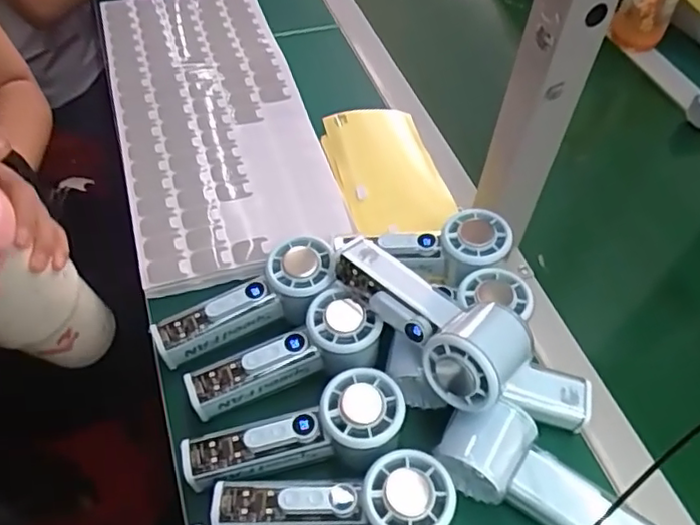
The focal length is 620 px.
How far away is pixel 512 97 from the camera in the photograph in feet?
1.537

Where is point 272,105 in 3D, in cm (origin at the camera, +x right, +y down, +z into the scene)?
(-8.6, -17.3, 68.6)

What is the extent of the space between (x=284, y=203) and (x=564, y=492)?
1.111 feet

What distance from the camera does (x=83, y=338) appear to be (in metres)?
0.541

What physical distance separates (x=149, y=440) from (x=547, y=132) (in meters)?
0.944

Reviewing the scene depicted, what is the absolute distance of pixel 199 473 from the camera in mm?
415

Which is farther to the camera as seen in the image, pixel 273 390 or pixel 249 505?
pixel 273 390

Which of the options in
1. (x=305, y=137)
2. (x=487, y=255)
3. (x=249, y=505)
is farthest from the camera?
(x=305, y=137)

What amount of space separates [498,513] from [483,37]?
3.716 ft

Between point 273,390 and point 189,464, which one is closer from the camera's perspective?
point 189,464

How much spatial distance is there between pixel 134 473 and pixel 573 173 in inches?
36.68

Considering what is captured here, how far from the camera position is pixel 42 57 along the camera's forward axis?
105.6cm

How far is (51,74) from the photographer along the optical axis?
1.082 meters

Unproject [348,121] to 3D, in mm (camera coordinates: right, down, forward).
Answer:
(-2, -153, 678)

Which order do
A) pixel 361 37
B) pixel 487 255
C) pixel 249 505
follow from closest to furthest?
1. pixel 249 505
2. pixel 487 255
3. pixel 361 37

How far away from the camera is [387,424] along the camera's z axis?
0.413m

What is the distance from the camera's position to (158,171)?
2.027 feet

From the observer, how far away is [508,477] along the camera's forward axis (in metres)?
0.414

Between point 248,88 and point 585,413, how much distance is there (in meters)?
0.490

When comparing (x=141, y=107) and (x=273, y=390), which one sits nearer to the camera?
(x=273, y=390)

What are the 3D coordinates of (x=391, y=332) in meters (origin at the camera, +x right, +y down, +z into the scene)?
(0.031, 0.051, 0.457)

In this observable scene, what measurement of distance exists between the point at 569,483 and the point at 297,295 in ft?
0.768

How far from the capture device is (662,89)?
87.3cm
